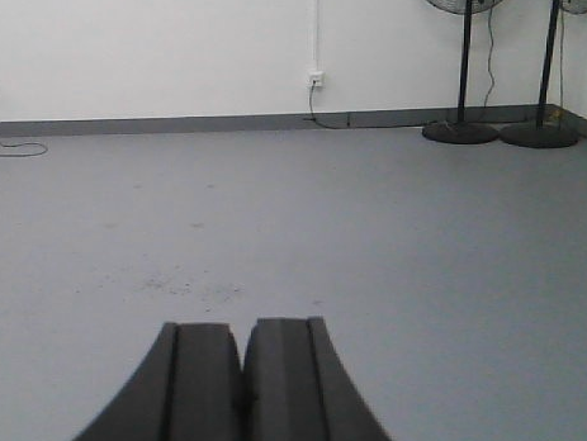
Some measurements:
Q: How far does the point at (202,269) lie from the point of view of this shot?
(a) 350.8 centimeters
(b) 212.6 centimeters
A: (b) 212.6 centimeters
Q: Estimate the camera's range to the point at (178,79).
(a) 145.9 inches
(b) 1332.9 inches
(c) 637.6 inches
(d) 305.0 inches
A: (a) 145.9 inches
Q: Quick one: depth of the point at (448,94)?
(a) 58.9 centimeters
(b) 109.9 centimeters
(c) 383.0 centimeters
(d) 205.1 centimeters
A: (c) 383.0 centimeters
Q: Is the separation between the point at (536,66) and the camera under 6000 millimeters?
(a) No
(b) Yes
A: (b) Yes
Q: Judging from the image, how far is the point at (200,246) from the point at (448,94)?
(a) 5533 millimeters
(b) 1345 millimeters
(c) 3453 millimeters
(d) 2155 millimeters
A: (d) 2155 millimeters
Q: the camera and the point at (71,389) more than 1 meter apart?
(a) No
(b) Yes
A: (b) Yes
